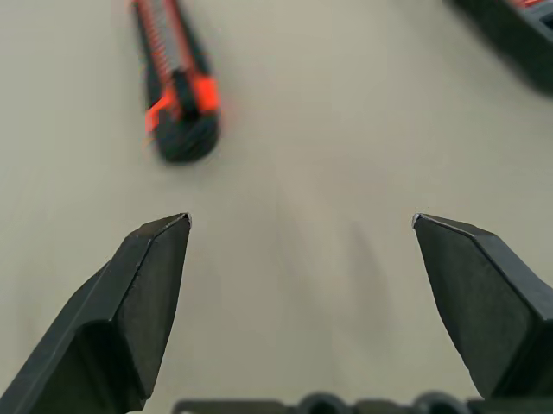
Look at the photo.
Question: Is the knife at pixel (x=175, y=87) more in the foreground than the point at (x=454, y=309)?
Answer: no

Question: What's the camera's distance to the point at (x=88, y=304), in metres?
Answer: 0.060 m

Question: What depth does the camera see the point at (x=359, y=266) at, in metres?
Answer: 0.156 m

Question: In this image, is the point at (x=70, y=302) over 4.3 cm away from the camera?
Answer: yes

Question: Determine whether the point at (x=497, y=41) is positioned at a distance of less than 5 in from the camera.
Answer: no

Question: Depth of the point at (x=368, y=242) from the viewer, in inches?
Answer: 6.3 in

